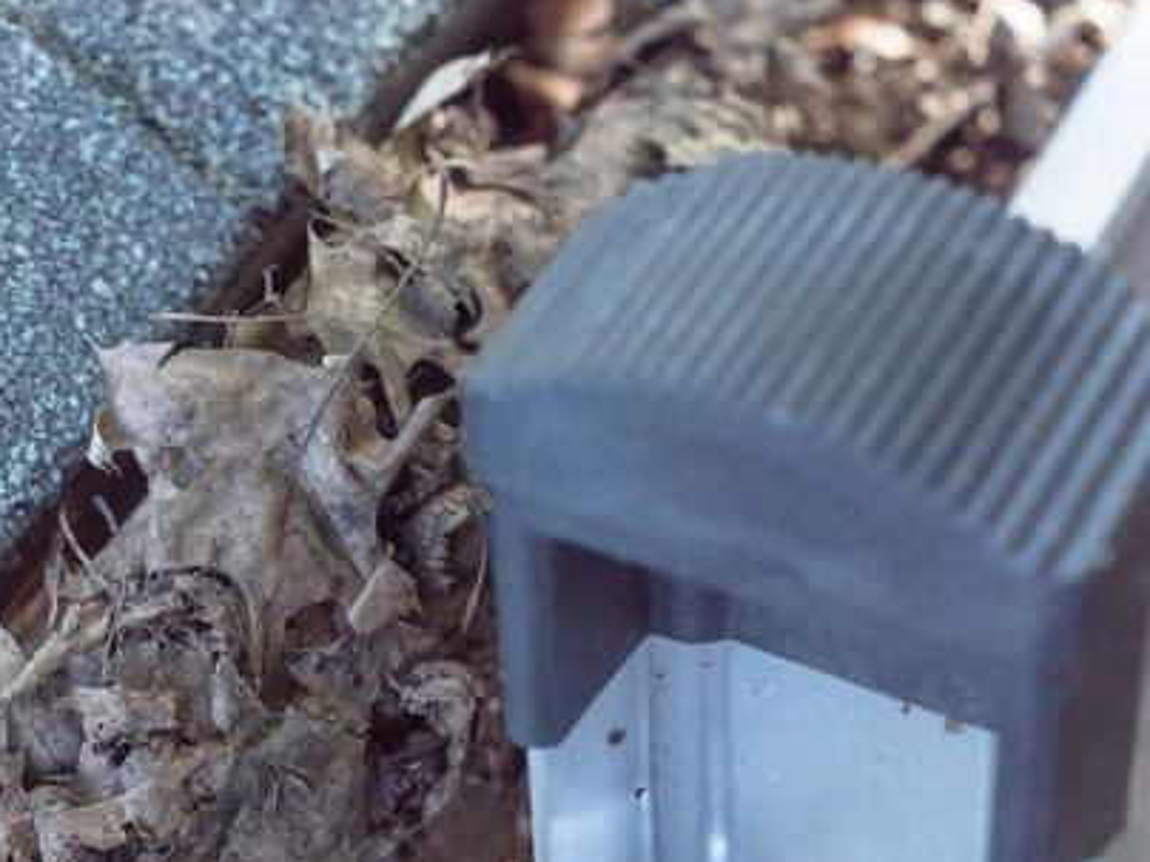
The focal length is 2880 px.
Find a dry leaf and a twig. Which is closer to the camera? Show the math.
Dry leaf: at (573, 21), depth ≈ 84.1 cm
Twig: at (380, 317), depth ≈ 67.2 cm
Compare the depths: 67.2 < 84.1
Closer to the camera: twig
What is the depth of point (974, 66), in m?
0.880
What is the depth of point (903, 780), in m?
0.529
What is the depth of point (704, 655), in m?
0.538
